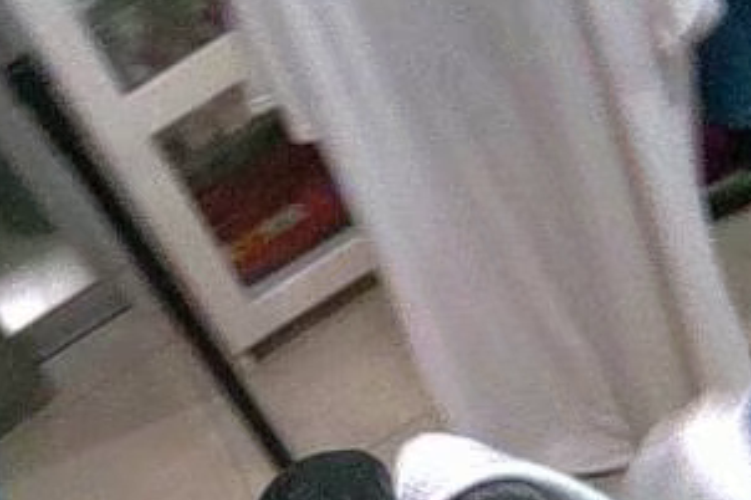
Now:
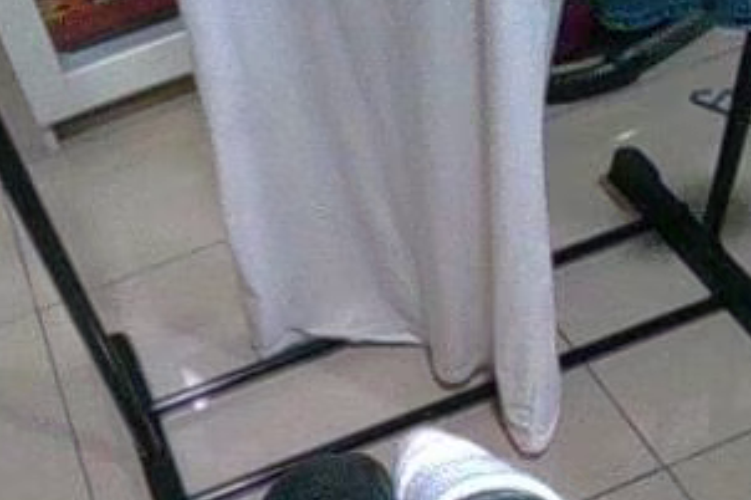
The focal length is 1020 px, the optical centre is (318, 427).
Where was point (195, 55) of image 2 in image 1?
[368, 246]
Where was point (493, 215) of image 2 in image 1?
[676, 319]
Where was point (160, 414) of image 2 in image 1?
out of view
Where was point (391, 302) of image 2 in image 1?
[598, 427]
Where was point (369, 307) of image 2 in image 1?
[577, 437]
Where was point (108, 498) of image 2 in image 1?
out of view
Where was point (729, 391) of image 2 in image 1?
out of view
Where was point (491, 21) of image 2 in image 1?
[630, 144]
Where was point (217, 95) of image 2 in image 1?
[394, 275]
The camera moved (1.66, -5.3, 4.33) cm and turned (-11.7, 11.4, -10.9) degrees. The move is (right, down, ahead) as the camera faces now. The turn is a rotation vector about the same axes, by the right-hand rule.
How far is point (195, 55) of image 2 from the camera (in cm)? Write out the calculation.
In image 1: (368, 246)
Lens distortion: small
Without the rotation = (368, 246) rotated by (11.7, -11.4, 10.9) degrees = (218, 12)
Shift in y = 12 - 55 = -43 px
Pixels from centre = 12 - 427 = -415 px
Depth = (focal length · move down - pixels from centre · move ahead) / shift = (1020 · (-5.3) - (-415) · 4.33) / (-43) = (-5406 - (-1796.95)) / (-43) = -3609.05 / (-43) = 83.9 cm
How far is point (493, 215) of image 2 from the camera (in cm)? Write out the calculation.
In image 1: (676, 319)
Lens distortion: small
Without the rotation = (676, 319) rotated by (11.7, -11.4, 10.9) degrees = (503, 164)
Shift in y = 164 - 215 = -51 px
Pixels from centre = 164 - 427 = -263 px
Depth = (focal length · move down - pixels from centre · move ahead) / shift = (1020 · (-5.3) - (-263) · 4.33) / (-51) = (-5406 - (-1138.79)) / (-51) = -4267.21 / (-51) = 83.7 cm
